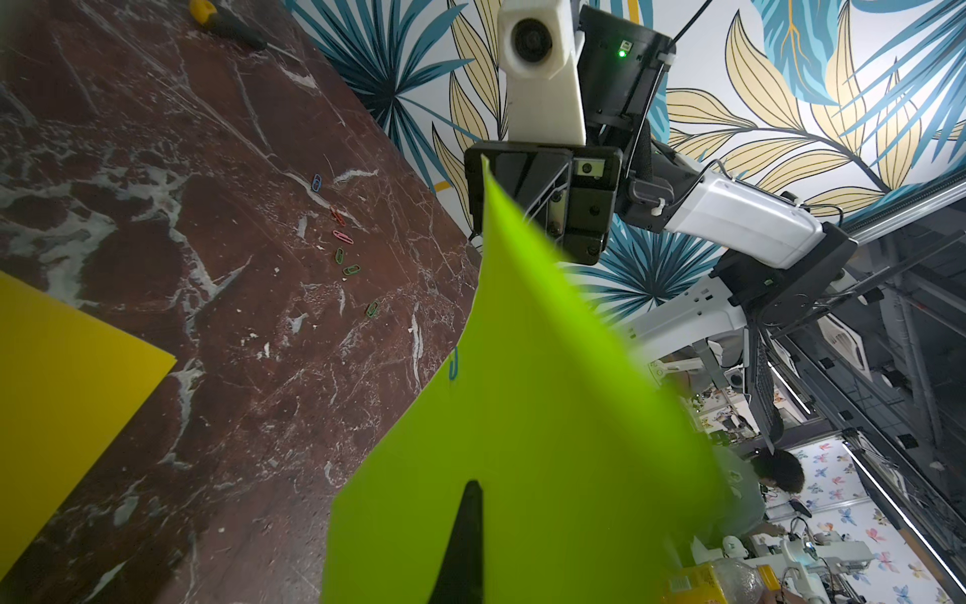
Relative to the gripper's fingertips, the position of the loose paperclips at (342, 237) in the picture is higher.
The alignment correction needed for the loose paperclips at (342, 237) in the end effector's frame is 169 mm to the left and 34 mm down.
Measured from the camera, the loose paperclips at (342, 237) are 411 mm away.
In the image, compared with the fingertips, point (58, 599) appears lower.
